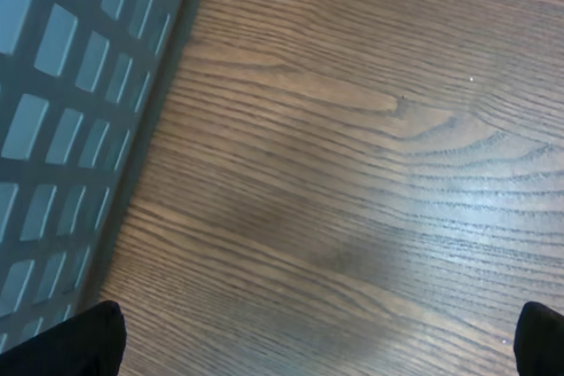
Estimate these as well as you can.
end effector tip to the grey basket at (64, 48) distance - 14.8 cm
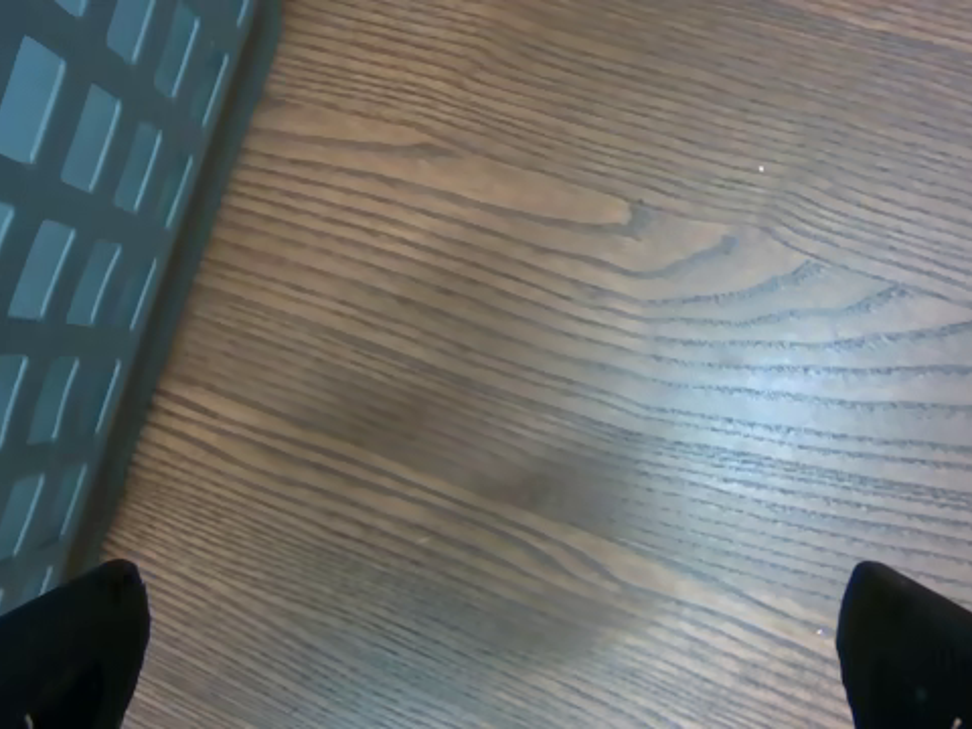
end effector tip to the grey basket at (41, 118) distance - 14.7 cm
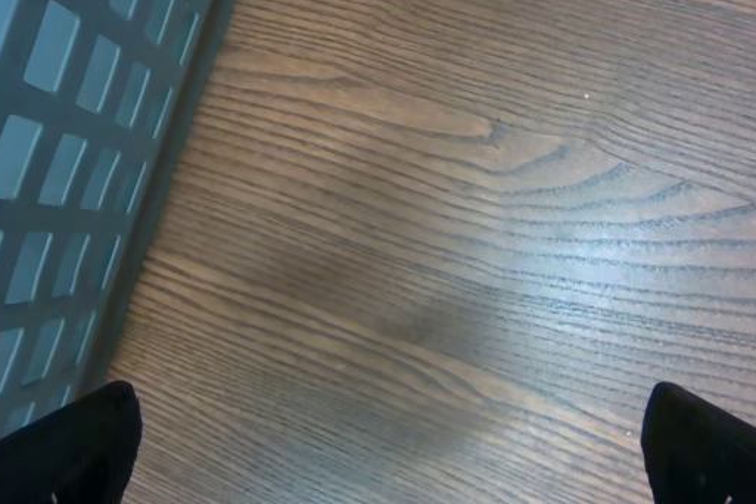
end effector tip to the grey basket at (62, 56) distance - 14.8 cm
